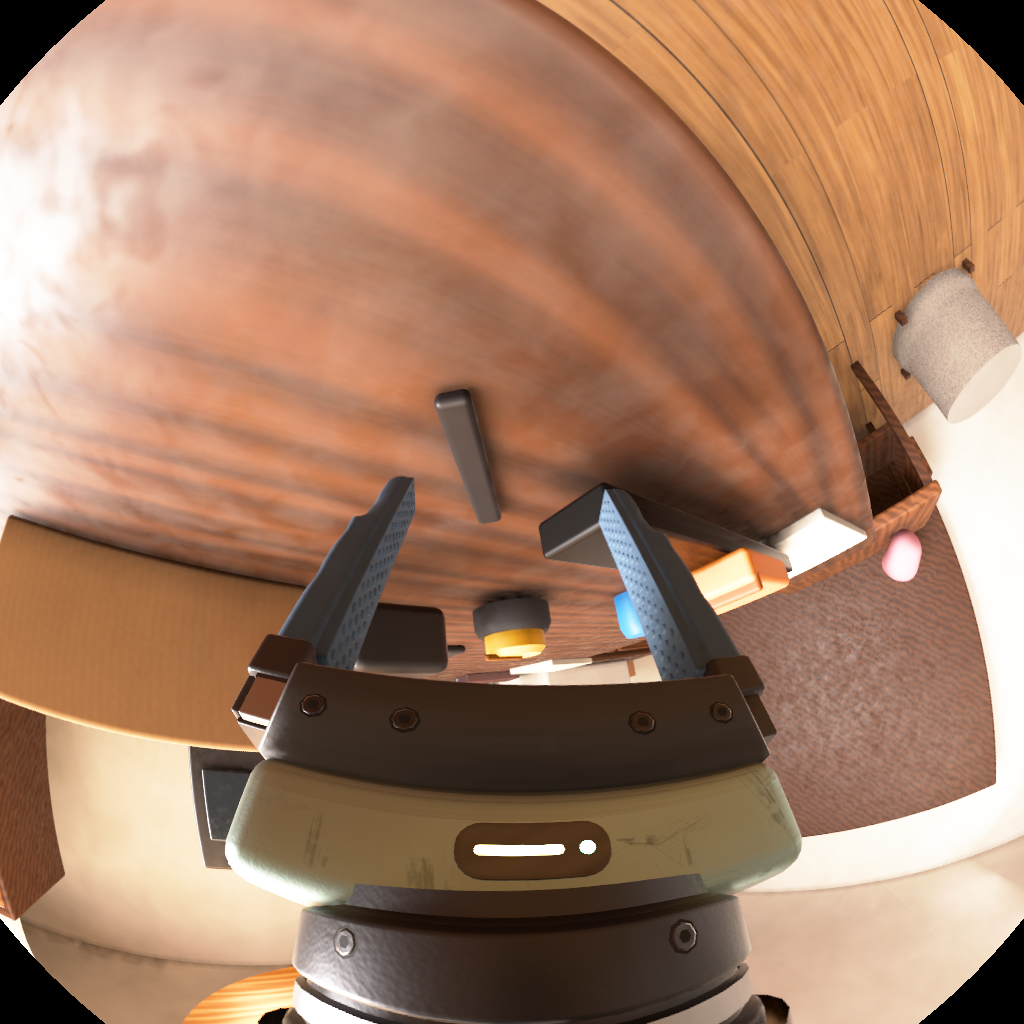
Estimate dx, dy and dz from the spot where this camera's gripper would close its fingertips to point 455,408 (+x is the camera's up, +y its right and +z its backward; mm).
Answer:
(43, -25, -9)

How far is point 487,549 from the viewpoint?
1.163 ft

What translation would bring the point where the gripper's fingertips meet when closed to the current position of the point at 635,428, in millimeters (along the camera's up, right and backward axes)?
(45, 75, -56)

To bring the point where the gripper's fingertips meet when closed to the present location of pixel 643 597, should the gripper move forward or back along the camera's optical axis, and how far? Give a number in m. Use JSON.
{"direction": "back", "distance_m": 0.054}

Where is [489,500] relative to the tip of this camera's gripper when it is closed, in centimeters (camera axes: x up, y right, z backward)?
(0.2, -1.4, -8.9)

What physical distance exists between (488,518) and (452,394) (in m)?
0.12

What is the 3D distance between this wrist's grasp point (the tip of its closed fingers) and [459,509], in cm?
12.0

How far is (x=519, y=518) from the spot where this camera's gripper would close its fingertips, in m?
0.14

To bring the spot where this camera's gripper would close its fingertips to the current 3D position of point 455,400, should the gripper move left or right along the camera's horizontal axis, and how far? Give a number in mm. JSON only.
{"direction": "left", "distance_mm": 25}

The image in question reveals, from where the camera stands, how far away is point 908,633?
4.072 ft

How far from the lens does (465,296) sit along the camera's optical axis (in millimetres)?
135

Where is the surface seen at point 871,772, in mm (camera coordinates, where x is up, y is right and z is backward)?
(-1422, 1963, -1154)

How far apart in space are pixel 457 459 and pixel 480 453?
0.01m

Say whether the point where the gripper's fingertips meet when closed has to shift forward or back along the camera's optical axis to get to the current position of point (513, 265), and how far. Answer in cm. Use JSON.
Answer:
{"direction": "back", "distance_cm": 4.2}

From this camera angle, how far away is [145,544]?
0.842 ft

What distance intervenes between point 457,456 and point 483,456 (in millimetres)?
15

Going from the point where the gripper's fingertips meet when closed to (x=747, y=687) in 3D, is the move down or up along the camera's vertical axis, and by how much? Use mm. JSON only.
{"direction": "down", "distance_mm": 43}

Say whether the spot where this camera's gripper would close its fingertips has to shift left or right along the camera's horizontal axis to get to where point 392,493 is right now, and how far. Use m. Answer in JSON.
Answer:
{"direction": "left", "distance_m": 0.044}

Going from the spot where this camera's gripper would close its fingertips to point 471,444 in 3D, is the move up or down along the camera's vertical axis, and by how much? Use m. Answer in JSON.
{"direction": "up", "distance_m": 0.030}

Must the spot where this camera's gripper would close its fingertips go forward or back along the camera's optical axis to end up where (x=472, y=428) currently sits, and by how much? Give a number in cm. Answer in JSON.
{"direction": "forward", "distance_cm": 2.4}
